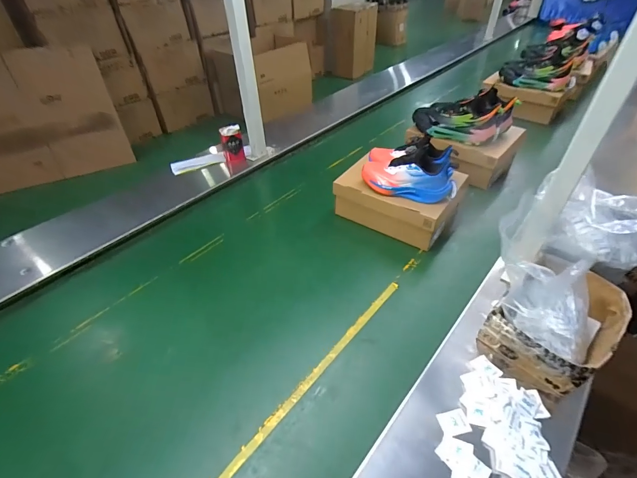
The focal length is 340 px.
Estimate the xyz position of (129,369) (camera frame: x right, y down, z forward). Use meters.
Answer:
(-0.403, 0.278, 0.720)

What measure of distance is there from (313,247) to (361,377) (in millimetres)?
447

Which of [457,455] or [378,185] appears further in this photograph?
[378,185]

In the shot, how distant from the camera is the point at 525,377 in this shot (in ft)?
2.04

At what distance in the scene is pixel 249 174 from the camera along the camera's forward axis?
3.900 feet

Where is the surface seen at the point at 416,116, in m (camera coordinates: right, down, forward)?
(0.326, -0.410, 1.126)

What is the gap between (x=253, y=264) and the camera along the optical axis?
95.9 centimetres

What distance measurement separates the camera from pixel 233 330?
0.86m

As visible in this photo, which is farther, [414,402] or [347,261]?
[347,261]

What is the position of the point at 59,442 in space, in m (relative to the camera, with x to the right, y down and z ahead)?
(-0.620, 0.485, 0.806)

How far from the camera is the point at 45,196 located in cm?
140.8

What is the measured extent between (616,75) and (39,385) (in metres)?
3.14

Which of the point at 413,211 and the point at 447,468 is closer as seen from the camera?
the point at 447,468

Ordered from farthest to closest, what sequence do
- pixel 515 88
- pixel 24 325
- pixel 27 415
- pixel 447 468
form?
pixel 515 88 > pixel 24 325 > pixel 27 415 > pixel 447 468

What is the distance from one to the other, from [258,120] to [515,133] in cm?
84.8

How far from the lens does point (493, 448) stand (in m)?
0.52

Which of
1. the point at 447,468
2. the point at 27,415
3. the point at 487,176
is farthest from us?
the point at 487,176

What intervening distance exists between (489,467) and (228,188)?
0.97 meters

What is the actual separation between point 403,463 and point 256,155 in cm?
101.3

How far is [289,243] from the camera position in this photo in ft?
3.32

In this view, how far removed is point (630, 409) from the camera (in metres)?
1.11

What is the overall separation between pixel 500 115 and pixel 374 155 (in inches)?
16.42

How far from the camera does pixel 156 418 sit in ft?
2.39
